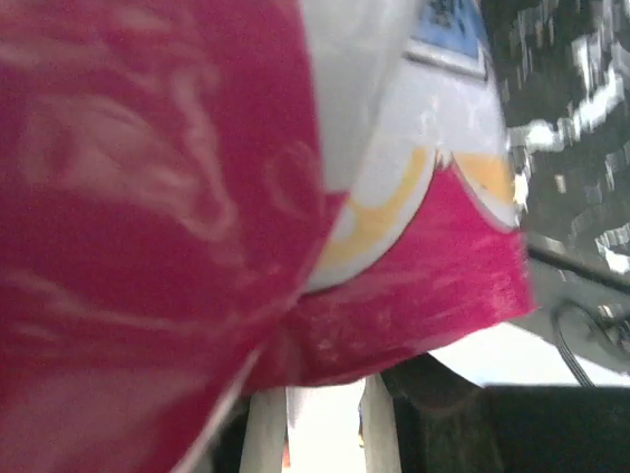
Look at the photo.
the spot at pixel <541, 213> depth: 211 millimetres
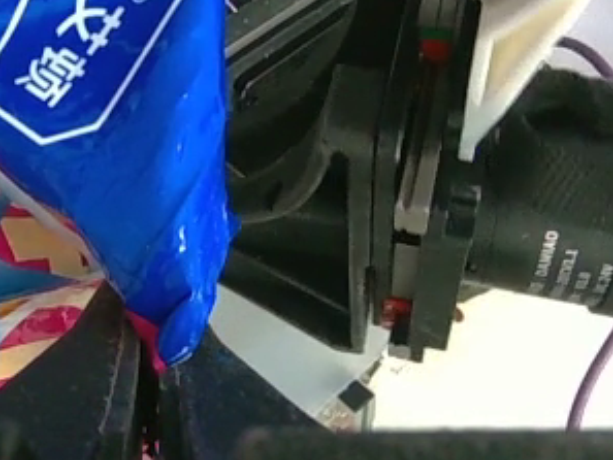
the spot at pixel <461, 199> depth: 177 millimetres
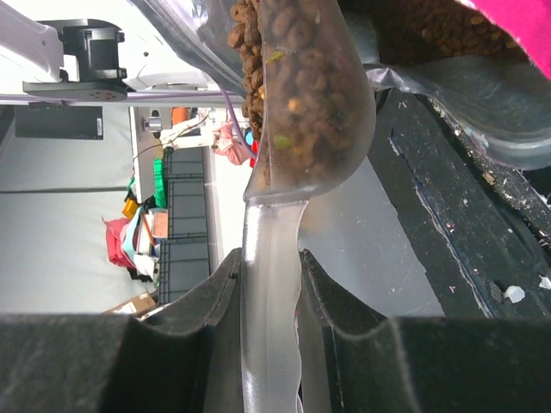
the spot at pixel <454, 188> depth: 333 millimetres
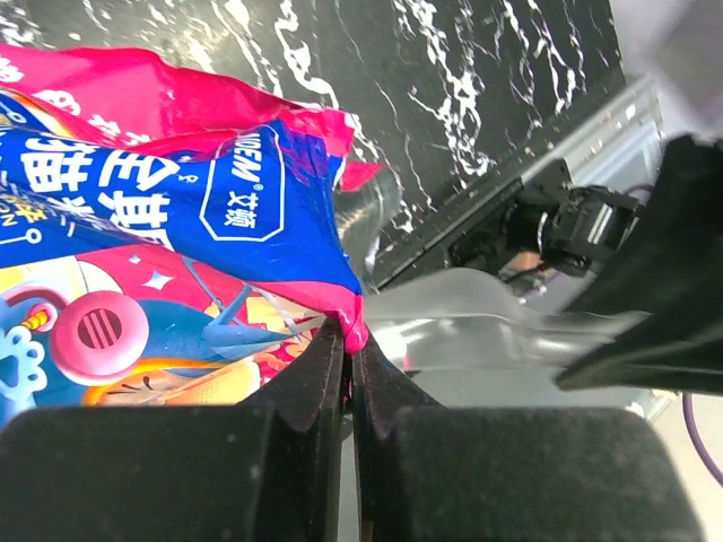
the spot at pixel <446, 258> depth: 512 millimetres
